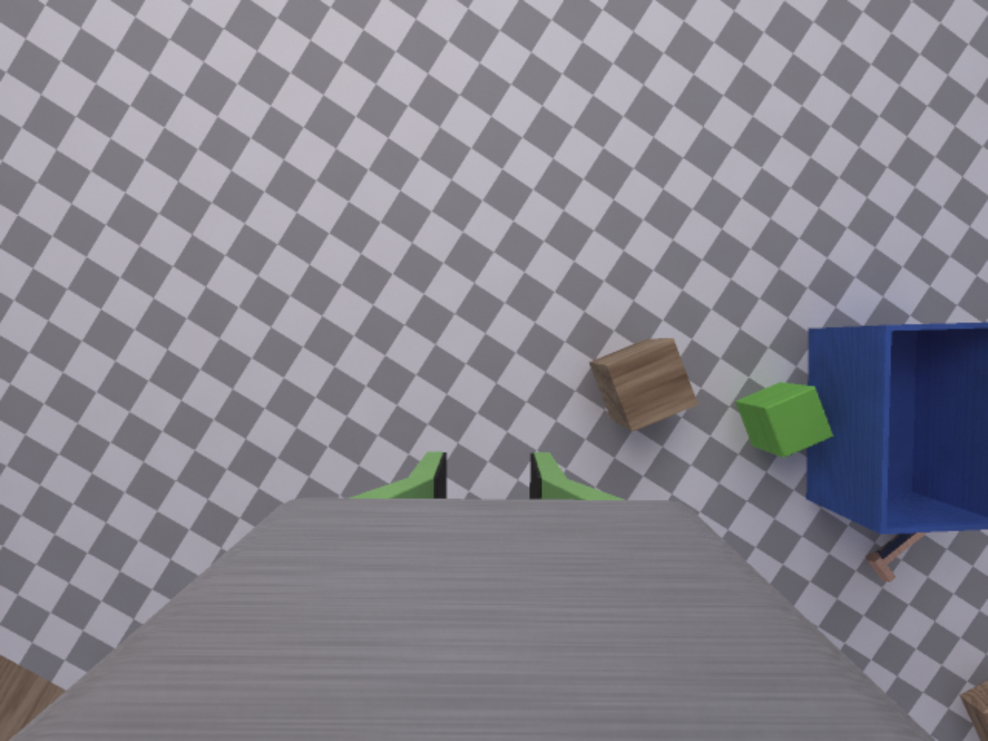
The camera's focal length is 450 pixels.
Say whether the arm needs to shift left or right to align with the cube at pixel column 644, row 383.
right
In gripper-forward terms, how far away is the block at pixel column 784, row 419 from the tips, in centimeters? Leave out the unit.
7.4
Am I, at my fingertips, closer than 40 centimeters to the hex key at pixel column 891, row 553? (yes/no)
yes
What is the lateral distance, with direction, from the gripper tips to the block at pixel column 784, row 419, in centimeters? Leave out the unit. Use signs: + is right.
15.9
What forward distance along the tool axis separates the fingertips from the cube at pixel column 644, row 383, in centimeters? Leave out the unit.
6.5
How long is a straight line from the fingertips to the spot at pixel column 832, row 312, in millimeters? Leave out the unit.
241
